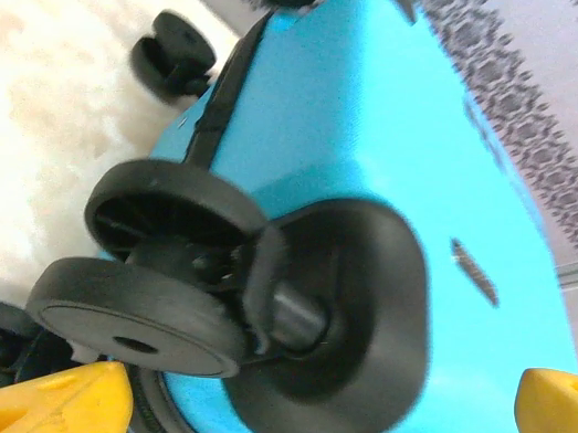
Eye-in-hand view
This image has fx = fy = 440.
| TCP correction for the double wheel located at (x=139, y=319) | 44mm to the left; 7mm up |
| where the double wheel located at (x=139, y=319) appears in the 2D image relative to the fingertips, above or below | above |
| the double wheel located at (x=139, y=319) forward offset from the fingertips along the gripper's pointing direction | 14mm |
